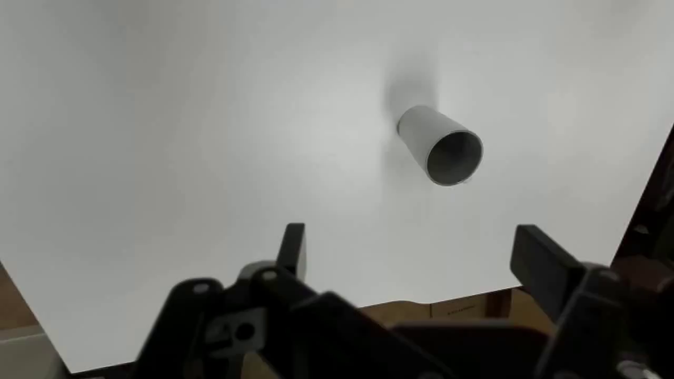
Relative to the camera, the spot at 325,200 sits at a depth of 0.678 m.
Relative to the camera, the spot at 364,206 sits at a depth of 0.704 m.
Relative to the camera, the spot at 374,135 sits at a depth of 0.633 m.
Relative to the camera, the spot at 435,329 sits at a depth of 0.093 m.
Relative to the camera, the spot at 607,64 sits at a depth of 0.664 m.
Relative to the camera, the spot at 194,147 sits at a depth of 0.577 m.
